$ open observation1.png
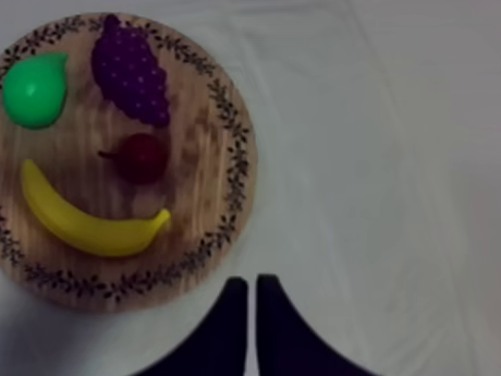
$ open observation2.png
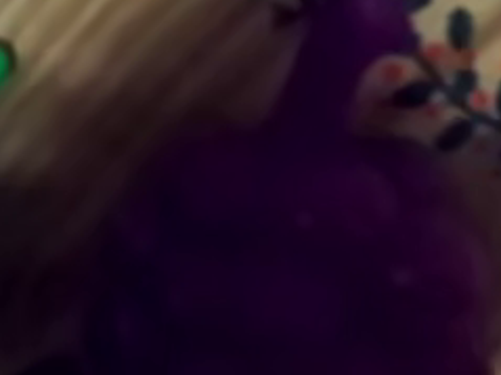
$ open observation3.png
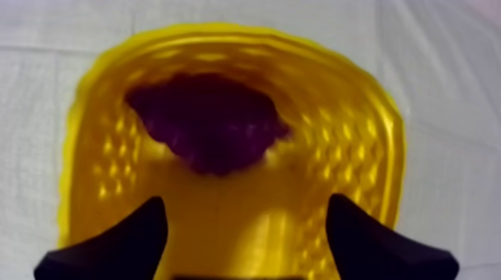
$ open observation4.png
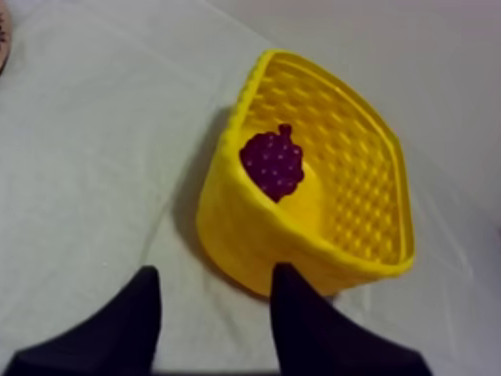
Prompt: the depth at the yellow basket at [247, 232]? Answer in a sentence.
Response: The depth of the yellow basket at [247, 232] is 26 centimetres.

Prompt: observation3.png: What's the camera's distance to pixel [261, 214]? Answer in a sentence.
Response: Looking through the camera, pixel [261, 214] is about 23 centimetres away.

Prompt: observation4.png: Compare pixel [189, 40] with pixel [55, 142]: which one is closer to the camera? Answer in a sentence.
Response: Between pixel [189, 40] and pixel [55, 142], the one that comes first in depth is pixel [55, 142].

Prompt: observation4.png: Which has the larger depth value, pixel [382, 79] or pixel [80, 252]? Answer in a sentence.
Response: Between pixel [382, 79] and pixel [80, 252], the object deeper in the scene is pixel [382, 79].

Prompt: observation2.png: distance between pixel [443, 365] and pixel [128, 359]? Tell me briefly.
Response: Straight-line distance, pixel [443, 365] to pixel [128, 359]: 4 centimetres.

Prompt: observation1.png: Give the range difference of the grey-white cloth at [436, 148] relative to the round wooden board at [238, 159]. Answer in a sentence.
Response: Compared with the round wooden board at [238, 159], the grey-white cloth at [436, 148] is farther from the lens by 10 centimetres.

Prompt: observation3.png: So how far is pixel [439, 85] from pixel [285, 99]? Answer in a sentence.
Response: A string stretched from pixel [439, 85] to pixel [285, 99] would measure 21 centimetres.

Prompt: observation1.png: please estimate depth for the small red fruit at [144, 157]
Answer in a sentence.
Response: From where the picture was taken, the small red fruit at [144, 157] is about 37 centimetres away.

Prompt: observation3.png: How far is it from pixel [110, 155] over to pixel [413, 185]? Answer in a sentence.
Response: The distance of pixel [110, 155] from pixel [413, 185] is about 28 centimetres.

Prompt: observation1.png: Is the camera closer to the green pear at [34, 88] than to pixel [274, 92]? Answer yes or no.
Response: yes

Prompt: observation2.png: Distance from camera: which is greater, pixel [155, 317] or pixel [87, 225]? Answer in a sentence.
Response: Measured from the camera, the farther of pixel [155, 317] and pixel [87, 225] is pixel [87, 225].

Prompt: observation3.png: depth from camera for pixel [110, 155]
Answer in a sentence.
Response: The estimated depth of pixel [110, 155] from the camera is 14 centimetres.

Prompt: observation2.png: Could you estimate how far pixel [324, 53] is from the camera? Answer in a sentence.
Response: Pixel [324, 53] has a depth from the camera of 12 centimetres.

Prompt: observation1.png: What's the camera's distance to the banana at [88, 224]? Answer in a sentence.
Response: The banana at [88, 224] has a depth from the camera of 35 centimetres.

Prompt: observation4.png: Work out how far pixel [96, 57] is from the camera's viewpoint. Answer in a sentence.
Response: Relative to the camera, pixel [96, 57] sits at a depth of 36 centimetres.

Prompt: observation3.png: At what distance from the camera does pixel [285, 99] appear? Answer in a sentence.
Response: From the lens, pixel [285, 99] is about 20 centimetres away.

